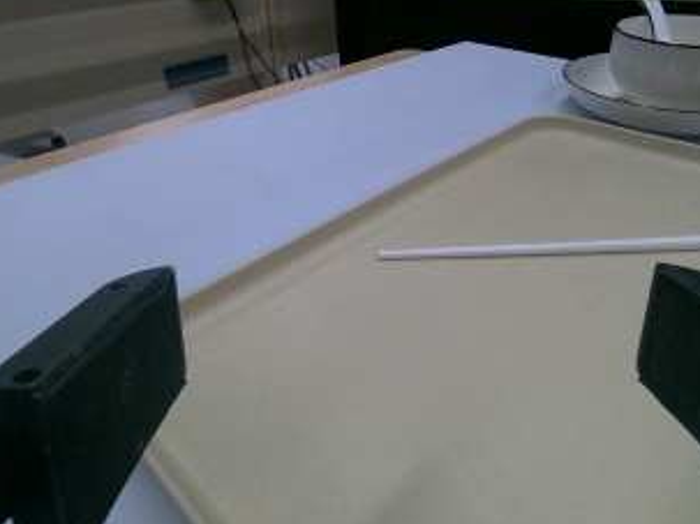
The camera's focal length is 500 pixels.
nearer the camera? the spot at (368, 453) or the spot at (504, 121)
the spot at (368, 453)
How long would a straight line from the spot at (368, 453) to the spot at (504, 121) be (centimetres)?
That's roughly 33.5 cm.
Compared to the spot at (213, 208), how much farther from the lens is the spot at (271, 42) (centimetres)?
by 123.8 cm
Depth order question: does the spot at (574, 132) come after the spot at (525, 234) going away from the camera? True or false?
true
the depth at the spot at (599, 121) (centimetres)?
It's 41.2 cm away.
